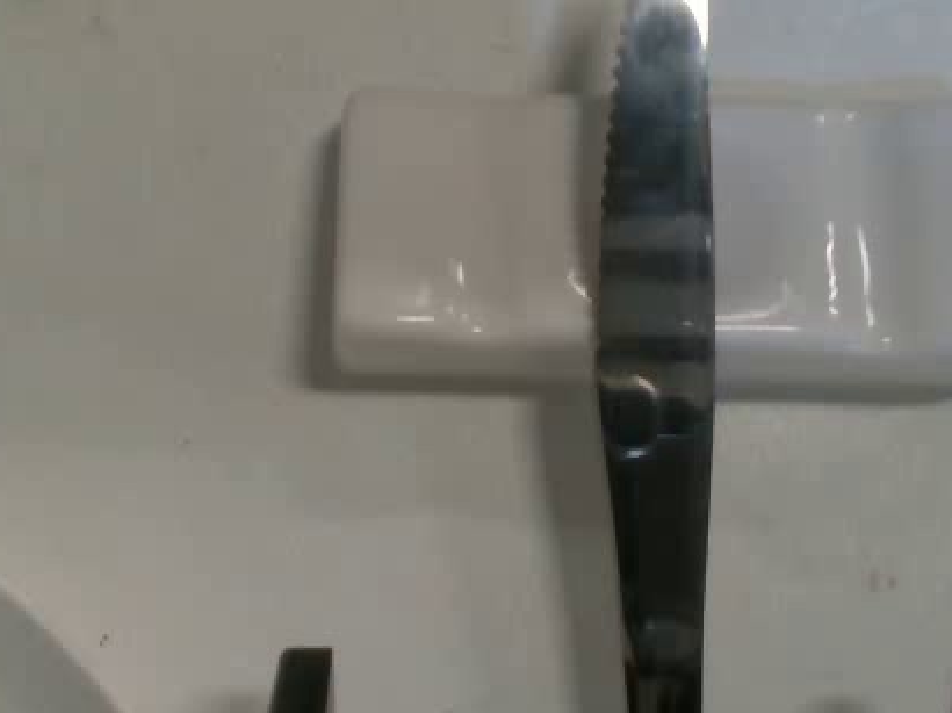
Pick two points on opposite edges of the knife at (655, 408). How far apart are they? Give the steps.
Physical size ~ 1.6 cm
Edges: (600, 408), (711, 408)
Apparent size = 711 - 600 = 111 px
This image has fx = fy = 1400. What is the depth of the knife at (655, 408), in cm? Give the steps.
Depth = focal length * physical size / apparent size = 1400 * 1.6 / 111 = 20.2 cm
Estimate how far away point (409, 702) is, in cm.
21.6
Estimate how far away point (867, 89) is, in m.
0.232
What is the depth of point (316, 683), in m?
0.166
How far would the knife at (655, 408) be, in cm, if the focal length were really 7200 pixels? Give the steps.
Depth = focal length * physical size / apparent size = 7200 * 1.6 / 111 = 103.8 cm
